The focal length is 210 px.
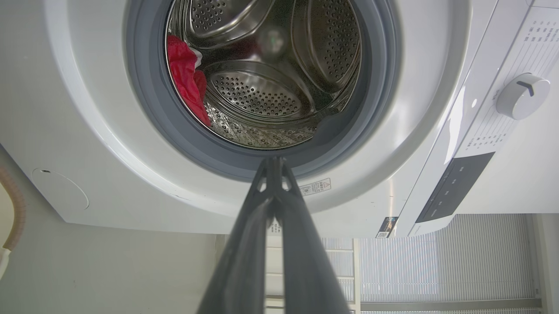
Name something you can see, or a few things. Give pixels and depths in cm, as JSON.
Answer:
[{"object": "clothes", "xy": [185, 76], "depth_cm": 40.2}]

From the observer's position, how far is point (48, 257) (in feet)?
1.47

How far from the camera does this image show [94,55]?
0.893ft

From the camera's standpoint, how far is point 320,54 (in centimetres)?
61.1

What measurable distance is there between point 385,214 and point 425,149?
14.5 cm

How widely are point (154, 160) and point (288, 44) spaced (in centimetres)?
46.4

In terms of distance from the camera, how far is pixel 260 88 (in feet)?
2.24

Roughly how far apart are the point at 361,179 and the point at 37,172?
582 mm

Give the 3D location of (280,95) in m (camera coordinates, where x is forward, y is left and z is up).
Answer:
(0.692, -0.008, 0.180)

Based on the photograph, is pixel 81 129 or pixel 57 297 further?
pixel 57 297

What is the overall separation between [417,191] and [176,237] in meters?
1.03

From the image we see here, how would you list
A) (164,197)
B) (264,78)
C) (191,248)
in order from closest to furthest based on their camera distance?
1. (164,197)
2. (264,78)
3. (191,248)

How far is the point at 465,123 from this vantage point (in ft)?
0.95

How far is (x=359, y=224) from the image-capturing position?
40.8 centimetres

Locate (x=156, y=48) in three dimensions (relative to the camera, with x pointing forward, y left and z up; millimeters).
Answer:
(304, 174, 148)

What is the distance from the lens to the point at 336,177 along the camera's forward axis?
36.9 centimetres

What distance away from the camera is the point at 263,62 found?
635 millimetres

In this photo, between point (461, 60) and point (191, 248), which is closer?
point (461, 60)
